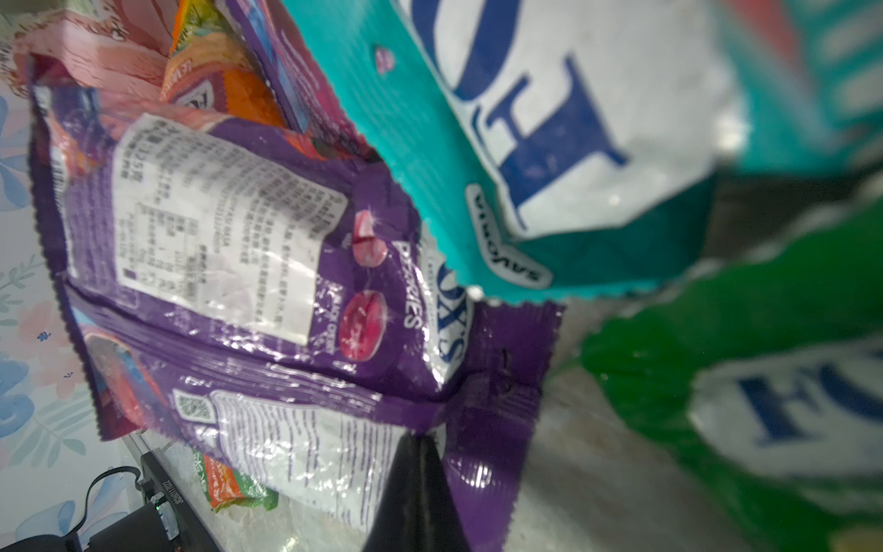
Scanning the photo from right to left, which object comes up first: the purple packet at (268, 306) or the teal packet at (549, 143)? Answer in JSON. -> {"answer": "the teal packet"}
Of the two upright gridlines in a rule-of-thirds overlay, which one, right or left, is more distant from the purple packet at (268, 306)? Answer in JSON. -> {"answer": "right"}
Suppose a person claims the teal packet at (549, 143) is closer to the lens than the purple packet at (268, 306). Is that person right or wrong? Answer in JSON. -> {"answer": "right"}
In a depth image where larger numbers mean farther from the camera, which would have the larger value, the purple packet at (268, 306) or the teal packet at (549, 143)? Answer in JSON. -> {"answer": "the purple packet"}
